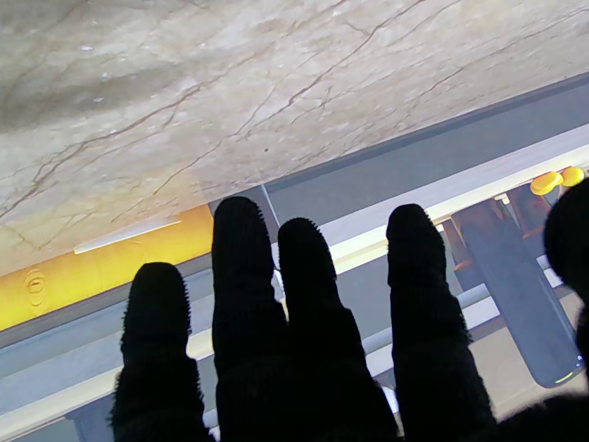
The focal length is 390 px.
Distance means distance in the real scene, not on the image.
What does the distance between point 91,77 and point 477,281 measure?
0.490m

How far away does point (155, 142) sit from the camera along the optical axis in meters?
0.299

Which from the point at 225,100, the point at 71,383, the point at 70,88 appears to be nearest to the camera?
the point at 70,88

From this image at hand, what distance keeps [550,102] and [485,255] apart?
30.6 centimetres

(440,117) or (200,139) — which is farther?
(440,117)

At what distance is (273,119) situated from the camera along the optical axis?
1.085ft

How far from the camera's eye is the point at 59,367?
1.525 ft

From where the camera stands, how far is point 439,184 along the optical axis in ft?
1.794

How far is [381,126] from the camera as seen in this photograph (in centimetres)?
45.7

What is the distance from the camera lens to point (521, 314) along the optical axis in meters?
0.503

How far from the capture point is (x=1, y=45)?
0.573 ft

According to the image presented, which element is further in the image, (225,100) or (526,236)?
(526,236)

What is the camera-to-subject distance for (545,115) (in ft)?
1.945

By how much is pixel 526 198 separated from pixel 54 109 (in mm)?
582

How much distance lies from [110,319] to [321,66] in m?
0.385

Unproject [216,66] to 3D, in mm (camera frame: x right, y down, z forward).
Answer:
(-45, -92, 236)

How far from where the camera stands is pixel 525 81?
50.2 cm

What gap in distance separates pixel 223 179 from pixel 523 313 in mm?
440

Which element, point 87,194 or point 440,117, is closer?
point 87,194

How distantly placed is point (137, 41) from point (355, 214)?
0.374 meters

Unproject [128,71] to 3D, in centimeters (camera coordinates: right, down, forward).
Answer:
(-8.7, -7.9, 21.6)

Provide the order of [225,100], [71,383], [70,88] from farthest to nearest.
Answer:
[71,383], [225,100], [70,88]

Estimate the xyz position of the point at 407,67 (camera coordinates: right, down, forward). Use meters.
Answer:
(0.098, -0.132, 0.324)
